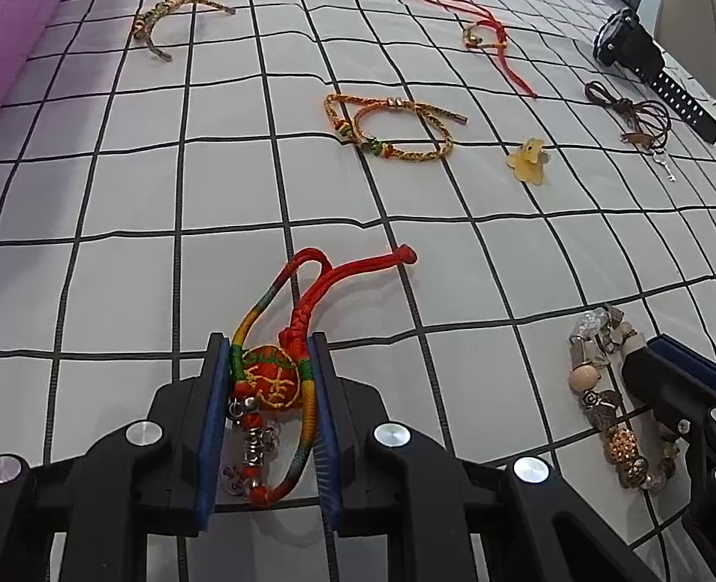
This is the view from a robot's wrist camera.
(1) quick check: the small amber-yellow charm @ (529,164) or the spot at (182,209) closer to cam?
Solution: Of the spot at (182,209) and the small amber-yellow charm @ (529,164), the one nearer the lens is the spot at (182,209).
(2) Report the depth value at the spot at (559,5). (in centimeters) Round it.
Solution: The distance between the lens and the spot at (559,5) is 39 cm.
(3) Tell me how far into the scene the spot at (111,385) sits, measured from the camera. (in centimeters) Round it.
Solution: In this image, the depth of the spot at (111,385) is roughly 12 cm.
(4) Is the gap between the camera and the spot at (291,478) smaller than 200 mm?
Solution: yes
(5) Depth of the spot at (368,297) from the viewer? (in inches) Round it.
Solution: In camera coordinates, the spot at (368,297) has a depth of 6 in.
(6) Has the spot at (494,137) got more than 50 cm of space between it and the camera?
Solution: no
